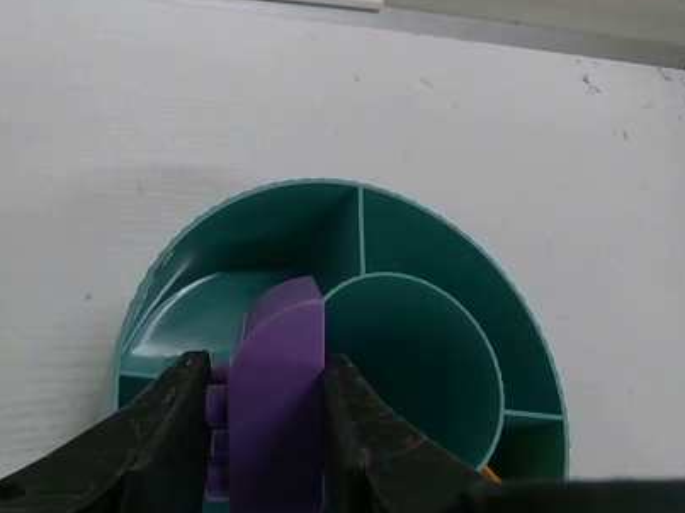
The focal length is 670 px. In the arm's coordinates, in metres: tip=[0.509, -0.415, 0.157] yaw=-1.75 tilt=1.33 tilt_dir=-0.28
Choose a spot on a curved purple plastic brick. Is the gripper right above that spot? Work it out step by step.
Curved purple plastic brick: at (277, 362)
Going straight down, the gripper lands at: (262, 367)
Offset right in the picture ≈ -0.002 m
Offset up in the picture ≈ -0.004 m
Picture right, in the arm's axes = (cos(yaw), sin(yaw)) = (cos(-1.75), sin(-1.75)) = (-0.178, -0.984)
Picture up, in the arm's axes = (-sin(yaw), cos(yaw)) = (0.984, -0.178)
Move = offset right · picture right + offset up · picture up = -0.002 · (-0.178, -0.984) + (-0.004) · (0.984, -0.178) = (-0.004, 0.003) m
Target = tip + move = (0.509, -0.415) + (-0.004, 0.003) = (0.505, -0.412) m
Distance to move = √((-0.004)² + 0.003²) = 0.005 m
Lined up (within 0.02 m)? 0.005 < 0.02, so yes
